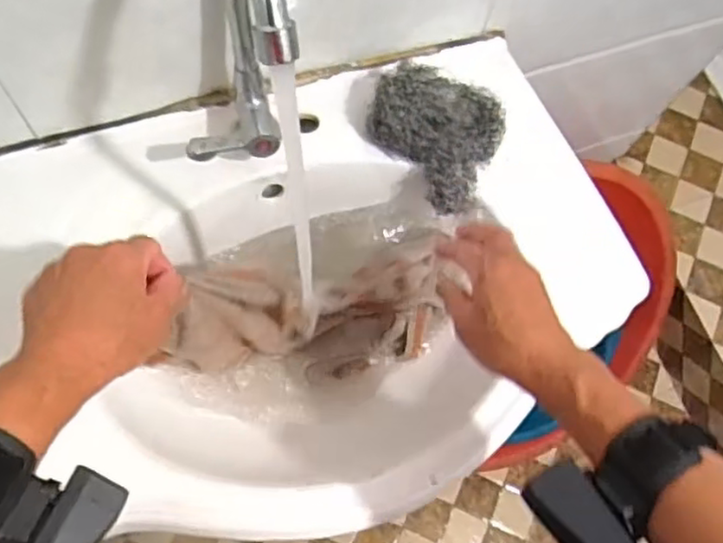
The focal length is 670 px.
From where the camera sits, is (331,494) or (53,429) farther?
(331,494)

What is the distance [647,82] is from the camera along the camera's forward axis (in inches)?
48.26

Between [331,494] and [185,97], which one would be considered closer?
[331,494]

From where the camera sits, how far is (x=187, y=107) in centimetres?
64.1

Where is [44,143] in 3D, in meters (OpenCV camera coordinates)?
(-0.290, -0.117, 0.612)

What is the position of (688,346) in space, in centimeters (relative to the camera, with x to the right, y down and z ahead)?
(61.5, 14.0, 125.9)

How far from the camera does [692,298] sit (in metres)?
1.19

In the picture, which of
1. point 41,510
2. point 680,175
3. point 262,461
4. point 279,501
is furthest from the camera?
point 680,175

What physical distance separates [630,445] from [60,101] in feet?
1.71

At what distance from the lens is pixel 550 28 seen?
1660 mm

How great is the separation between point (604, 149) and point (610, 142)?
1.6cm

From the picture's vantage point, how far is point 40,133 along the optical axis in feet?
1.97

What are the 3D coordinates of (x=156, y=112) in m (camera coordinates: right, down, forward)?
(-0.194, -0.150, 0.634)

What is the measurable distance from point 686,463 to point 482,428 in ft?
0.68

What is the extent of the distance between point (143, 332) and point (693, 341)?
3.690 feet

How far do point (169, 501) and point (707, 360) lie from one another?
1055 millimetres

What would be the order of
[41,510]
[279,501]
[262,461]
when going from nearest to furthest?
1. [41,510]
2. [279,501]
3. [262,461]

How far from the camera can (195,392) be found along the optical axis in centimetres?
62.7

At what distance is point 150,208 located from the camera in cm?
60.1

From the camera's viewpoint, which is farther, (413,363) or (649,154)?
(649,154)

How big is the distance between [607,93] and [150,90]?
0.94m

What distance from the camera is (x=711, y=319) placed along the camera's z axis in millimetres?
1184

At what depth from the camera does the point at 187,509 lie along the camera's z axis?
19.37 inches
